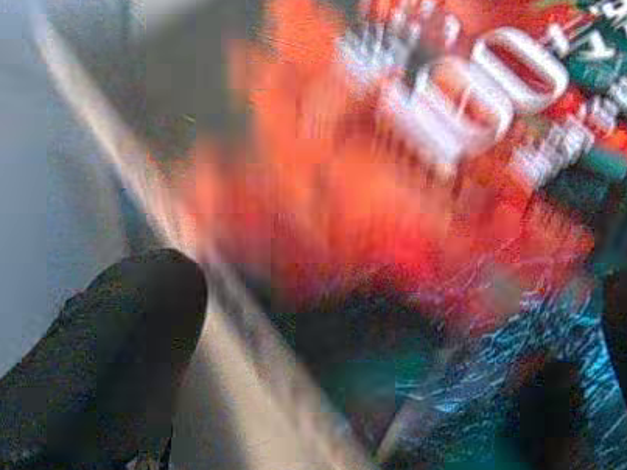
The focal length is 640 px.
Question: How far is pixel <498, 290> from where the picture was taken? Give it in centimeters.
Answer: 11.3

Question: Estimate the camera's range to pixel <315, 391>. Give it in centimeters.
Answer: 11.4

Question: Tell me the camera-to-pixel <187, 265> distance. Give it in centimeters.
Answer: 9.7

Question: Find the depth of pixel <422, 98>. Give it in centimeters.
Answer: 13.5

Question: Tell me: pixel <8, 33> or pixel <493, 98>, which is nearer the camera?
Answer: pixel <493, 98>

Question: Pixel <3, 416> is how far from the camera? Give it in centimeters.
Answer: 6.4

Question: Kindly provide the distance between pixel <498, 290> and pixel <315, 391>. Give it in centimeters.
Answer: 3.8

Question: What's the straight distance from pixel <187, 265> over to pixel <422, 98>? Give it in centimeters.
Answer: 6.6

